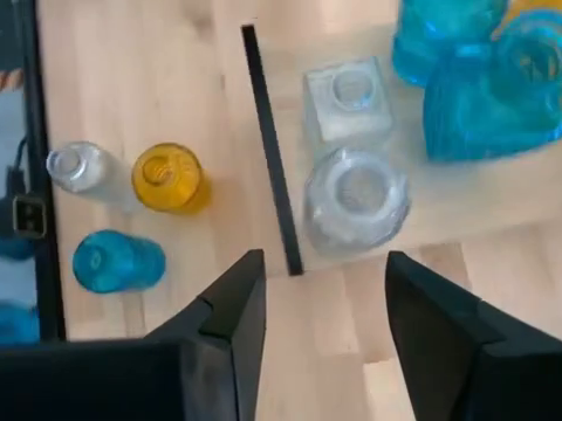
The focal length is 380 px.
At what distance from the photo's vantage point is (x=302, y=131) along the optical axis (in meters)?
0.314

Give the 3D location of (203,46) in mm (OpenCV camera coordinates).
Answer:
(-101, -215, 497)

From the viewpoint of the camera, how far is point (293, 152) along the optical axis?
311 millimetres

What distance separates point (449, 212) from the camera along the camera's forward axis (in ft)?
0.960

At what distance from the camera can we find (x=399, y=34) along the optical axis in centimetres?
29.1

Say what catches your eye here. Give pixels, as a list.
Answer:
- square clear vase [348, 99]
- round clear vase [356, 200]

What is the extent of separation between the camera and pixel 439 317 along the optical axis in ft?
0.235

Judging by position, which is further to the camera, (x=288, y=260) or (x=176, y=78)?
(x=176, y=78)

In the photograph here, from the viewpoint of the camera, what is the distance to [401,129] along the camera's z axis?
0.309m

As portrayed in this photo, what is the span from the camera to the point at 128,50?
19.82 inches

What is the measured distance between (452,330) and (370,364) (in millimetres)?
388

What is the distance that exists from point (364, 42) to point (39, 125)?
16.33 inches

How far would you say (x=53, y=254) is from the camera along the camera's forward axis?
46.1 cm

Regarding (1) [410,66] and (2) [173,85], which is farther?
(2) [173,85]

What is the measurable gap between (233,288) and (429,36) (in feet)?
0.811

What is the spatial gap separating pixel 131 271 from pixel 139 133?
0.640ft

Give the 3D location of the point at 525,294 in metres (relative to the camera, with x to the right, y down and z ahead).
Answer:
(0.277, 0.095, 0.417)

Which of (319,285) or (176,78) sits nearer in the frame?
(319,285)
